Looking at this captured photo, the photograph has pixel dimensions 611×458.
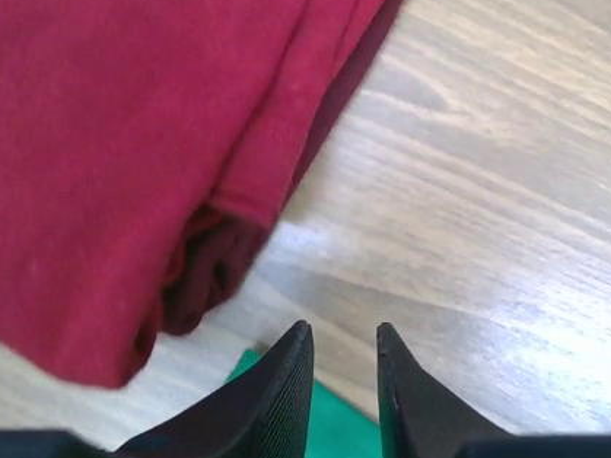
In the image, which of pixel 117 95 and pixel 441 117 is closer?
pixel 117 95

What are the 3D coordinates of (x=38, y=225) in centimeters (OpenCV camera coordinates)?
(-6.4, -0.1, 14.5)

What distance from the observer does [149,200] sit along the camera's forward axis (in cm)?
14.4

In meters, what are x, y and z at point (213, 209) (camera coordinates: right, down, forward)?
(-0.024, -0.005, 0.153)

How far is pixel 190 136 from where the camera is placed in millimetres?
146

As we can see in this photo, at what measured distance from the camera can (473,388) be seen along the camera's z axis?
181 millimetres

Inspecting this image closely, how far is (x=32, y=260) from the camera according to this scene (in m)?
0.14

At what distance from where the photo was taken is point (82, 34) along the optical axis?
0.15 m

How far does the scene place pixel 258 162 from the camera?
148mm

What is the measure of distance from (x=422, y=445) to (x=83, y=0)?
0.14 meters

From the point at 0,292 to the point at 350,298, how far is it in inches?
3.84

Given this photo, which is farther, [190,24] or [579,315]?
[579,315]

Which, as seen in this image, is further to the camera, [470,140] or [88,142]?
[470,140]

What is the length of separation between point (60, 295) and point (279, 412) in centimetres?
7.7

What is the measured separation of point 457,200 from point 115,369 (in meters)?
0.11

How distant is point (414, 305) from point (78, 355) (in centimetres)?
10.0

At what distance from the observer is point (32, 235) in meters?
0.14

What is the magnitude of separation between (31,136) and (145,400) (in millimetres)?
92

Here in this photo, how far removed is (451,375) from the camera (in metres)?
0.18

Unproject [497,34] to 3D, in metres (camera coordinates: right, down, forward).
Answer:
(0.062, -0.062, 0.181)

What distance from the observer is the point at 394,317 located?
18.4 centimetres
